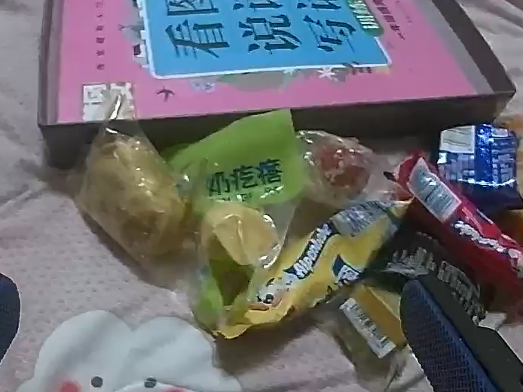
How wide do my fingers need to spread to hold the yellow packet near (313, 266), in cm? Looks like 2.9 centimeters.
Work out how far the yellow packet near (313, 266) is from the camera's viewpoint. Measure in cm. Around 19.4 centimeters.
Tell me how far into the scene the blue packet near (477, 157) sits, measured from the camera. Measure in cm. Maybe 23.7 centimeters.
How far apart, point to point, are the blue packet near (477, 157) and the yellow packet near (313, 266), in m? It comes to 0.124 meters.
